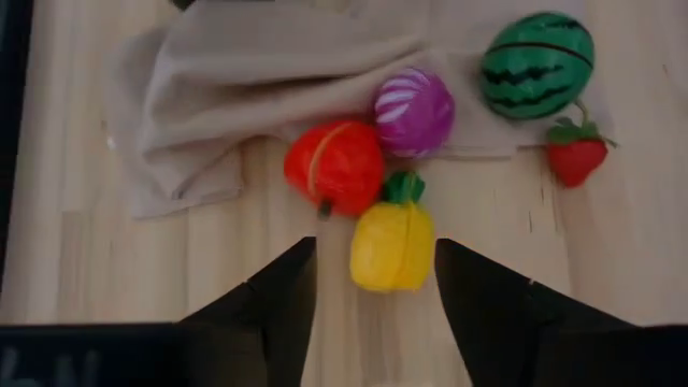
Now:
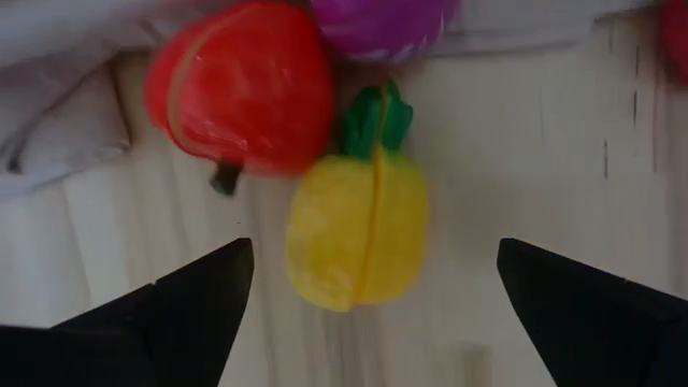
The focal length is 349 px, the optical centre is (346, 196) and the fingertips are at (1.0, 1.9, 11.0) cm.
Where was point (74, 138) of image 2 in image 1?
[219, 183]
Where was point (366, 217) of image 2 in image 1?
[404, 234]
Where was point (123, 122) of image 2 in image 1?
[242, 177]
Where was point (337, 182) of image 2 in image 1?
[387, 215]
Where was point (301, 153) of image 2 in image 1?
[366, 200]
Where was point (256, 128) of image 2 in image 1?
[348, 184]
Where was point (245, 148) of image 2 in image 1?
[342, 193]
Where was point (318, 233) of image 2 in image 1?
[377, 241]
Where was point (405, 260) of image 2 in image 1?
[423, 261]
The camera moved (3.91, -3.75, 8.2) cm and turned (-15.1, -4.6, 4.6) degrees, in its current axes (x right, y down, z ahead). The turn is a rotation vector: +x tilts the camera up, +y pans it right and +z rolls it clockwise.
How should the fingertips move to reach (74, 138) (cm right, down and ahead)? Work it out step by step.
In image 1: (219, 183)
Lens distortion: small
Without the rotation = (219, 183) rotated by (15.1, 4.6, -4.6) degrees = (241, 99)
Shift in x = 241 - 74 = 167 px
Pixels from centre = 241 - 346 = -105 px
Depth = (focal length × move right - pixels from centre × move ahead) / shift = (349 × 3.91 - (-105) × 8.2) / 167 = (1364.59 - (-861)) / 167 = 2225.59 / 167 = 13.3 cm
Right of the camera ≈ -10.5 cm
Down from the camera ≈ -2.3 cm
Offset = (right, down, depth) - fingertips = (-10.5, -2.3, 13.3) - (1.0, 1.9, 11.0) = (-11.5, -4.2, 2.3) cm
If I closed now, would that point be between the fingertips? no
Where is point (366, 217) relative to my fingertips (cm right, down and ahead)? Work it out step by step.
In image 1: (404, 234)
Lens distortion: small
Without the rotation = (404, 234) rotated by (15.1, 4.6, -4.6) degrees = (433, 135)
Shift in y = 135 - 217 = -82 px
Pixels from centre = 135 - 196 = -61 px
Depth = (focal length × move down - pixels from centre × move ahead) / shift = (349 × (-3.75) - (-61) × 8.2) / (-82) = (-1308.75 - (-500.2)) / (-82) = -808.55 / (-82) = 9.9 cm
Right of the camera = (x - centre x) × depth / focal length = (366 - 346) × 9.9 / 349 = 0.6 cm
Down from the camera = (y - centre y) × depth / focal length = (217 - 196) × 9.9 / 349 = 0.6 cm
Offset = (right, down, depth) - fingertips = (0.6, 0.6, 9.9) - (1.0, 1.9, 11.0) = (-0.4, -1.3, -1.1) cm
If I closed now, would that point be between the fingertips? maybe
